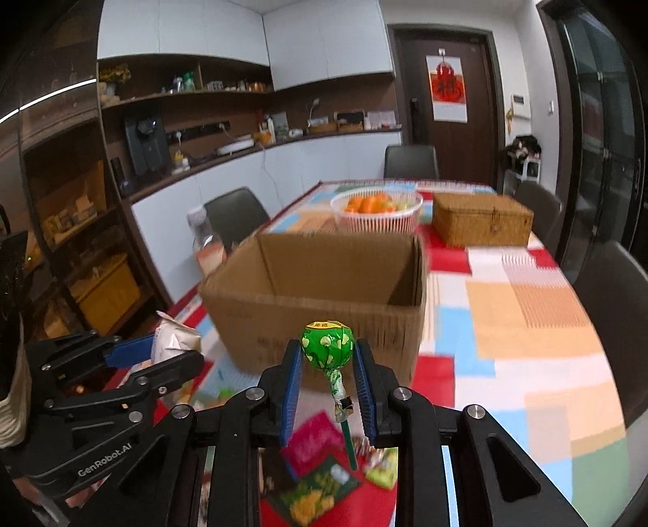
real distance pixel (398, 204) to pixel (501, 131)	1886 millimeters.
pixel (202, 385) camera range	316 millimeters.
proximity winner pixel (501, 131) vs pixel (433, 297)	Pixel (433, 297).
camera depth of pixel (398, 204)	692 millimeters.
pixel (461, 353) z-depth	302 millimeters.
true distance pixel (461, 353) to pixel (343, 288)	197 millimeters.
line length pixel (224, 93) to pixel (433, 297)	1899 millimeters.
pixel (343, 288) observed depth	364 millimeters.
